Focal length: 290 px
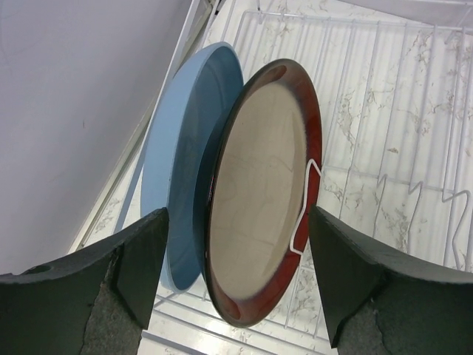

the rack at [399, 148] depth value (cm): 32.9
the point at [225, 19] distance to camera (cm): 41.2
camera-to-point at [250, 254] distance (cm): 22.3
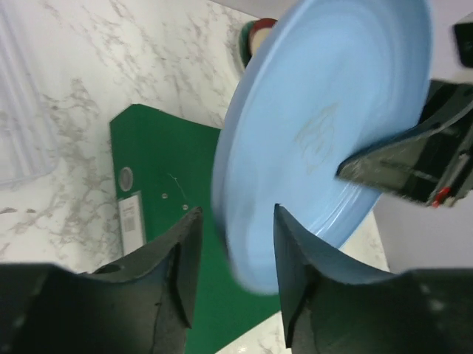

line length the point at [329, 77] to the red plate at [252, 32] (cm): 48.5
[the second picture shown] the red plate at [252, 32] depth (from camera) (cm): 59.7
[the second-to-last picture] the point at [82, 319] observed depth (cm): 6.9
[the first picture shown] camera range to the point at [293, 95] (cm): 24.6
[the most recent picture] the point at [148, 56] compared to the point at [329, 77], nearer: point at [329, 77]
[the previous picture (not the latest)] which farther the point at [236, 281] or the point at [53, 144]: point at [53, 144]
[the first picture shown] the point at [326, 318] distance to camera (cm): 11.7
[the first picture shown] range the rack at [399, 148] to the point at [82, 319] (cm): 34.7
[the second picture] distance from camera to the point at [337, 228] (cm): 24.4
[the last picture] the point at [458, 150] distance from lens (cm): 22.2
